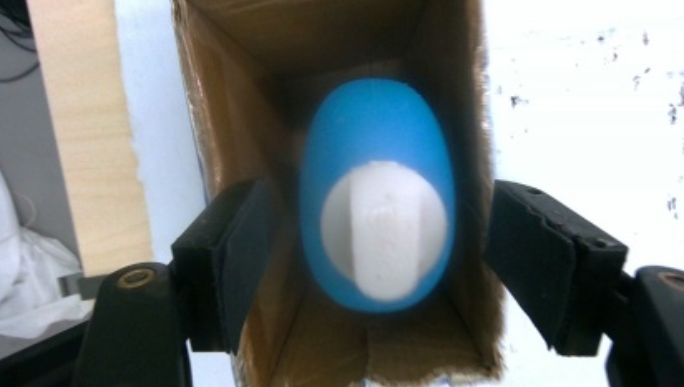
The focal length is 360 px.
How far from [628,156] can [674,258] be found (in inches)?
3.44

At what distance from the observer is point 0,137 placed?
3.369 ft

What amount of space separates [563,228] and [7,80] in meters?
1.397

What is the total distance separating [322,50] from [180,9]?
107mm

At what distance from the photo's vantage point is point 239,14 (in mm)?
142

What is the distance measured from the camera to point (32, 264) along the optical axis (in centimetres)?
100.9

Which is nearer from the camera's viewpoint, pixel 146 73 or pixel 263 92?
pixel 263 92

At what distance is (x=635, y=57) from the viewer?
263 mm

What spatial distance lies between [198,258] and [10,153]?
1.339m

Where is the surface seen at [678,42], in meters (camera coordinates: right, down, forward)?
(0.245, -0.110, 0.261)

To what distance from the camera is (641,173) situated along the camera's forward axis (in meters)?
0.271

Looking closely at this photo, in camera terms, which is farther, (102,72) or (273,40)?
(102,72)

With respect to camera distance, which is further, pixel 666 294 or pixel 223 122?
pixel 223 122

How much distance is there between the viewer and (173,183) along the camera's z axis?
0.301 metres

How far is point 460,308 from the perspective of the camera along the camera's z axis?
159mm

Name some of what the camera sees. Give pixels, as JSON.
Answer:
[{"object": "white cap", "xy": [385, 233]}, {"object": "blue bottle", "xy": [376, 148]}]

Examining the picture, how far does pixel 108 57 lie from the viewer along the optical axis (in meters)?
0.303

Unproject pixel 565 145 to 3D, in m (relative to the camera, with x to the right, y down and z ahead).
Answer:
(0.170, -0.037, 0.272)
